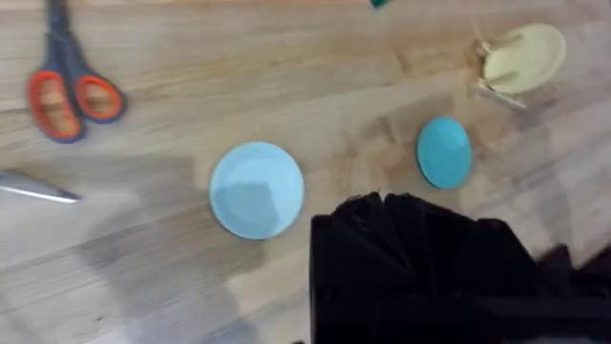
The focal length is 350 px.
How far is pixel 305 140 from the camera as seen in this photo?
0.450 meters

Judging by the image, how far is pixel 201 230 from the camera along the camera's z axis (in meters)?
0.386

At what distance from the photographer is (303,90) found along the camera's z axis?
0.454 m

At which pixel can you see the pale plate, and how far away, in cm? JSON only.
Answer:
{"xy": [256, 189], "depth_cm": 41.2}

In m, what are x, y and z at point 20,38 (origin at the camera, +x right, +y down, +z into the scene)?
(-0.265, -0.128, 0.327)

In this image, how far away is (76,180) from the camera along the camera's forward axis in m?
0.338

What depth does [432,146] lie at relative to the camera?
54.2 cm

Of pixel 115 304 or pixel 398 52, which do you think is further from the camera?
pixel 398 52

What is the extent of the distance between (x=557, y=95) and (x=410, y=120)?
1.316 ft

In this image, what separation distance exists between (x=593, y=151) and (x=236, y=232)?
2.636 ft

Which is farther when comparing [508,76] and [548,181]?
[548,181]

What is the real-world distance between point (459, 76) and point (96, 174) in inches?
21.69

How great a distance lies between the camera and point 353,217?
6.54 inches

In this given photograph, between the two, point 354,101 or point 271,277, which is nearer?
point 271,277

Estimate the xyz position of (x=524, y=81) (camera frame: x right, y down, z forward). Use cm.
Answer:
(34.7, -14.6, 54.3)

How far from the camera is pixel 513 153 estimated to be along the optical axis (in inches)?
25.02

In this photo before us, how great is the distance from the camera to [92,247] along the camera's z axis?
1.113 feet

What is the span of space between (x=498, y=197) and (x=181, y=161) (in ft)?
1.748
